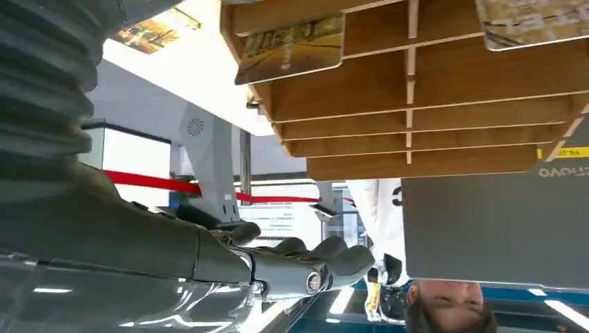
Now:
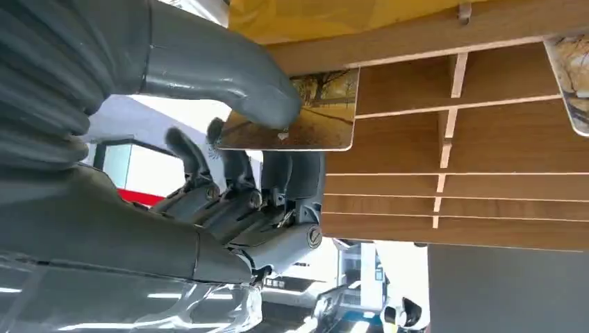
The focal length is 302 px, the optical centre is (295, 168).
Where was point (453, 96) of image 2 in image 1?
[411, 36]
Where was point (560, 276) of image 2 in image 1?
[517, 202]
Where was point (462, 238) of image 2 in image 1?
[432, 170]
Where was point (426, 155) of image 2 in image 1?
[394, 95]
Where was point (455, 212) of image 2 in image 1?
[425, 146]
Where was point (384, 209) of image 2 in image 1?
[364, 148]
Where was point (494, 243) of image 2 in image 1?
[458, 170]
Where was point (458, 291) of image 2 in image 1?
[433, 223]
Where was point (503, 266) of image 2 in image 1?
[470, 198]
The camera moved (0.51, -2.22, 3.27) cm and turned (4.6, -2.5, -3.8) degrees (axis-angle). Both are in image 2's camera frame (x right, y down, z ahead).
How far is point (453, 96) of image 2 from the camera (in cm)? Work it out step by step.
Match in image 1: (411, 36)
Lens distortion: small
Corrected for the turn = (411, 36) rotated by (-4.6, 2.5, 3.8) degrees = (430, 70)
Disparity in y = 70 - 96 = -26 px
Pixels from centre = 70 - 168 = -98 px
Depth = (focal length × move down - pixels from centre × move ahead) / disparity = (302 × (-2.22) - (-98) × 3.27) / (-26) = (-670.44 - (-320.46)) / (-26) = -349.98 / (-26) = 13.5 cm
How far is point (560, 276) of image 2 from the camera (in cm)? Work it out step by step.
Match in image 1: (517, 202)
Lens distortion: small
Corrected for the turn = (517, 202) rotated by (-4.6, 2.5, 3.8) degrees = (538, 244)
Disparity in y = 244 - 276 = -32 px
Pixels from centre = 244 - 168 = 76 px
Depth = (focal length × move down - pixels from centre × move ahead) / disparity = (302 × (-2.22) - 76 × 3.27) / (-32) = (-670.44 - 248.52) / (-32) = -918.96 / (-32) = 28.7 cm
